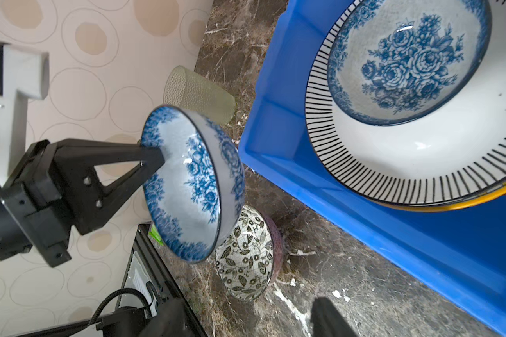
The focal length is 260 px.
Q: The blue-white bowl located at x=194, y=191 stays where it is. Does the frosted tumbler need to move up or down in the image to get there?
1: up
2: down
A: 2
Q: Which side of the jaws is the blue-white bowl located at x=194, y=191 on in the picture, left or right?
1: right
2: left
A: 2
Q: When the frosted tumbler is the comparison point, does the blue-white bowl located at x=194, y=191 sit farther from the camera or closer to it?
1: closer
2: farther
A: 1
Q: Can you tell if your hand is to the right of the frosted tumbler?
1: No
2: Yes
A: 2
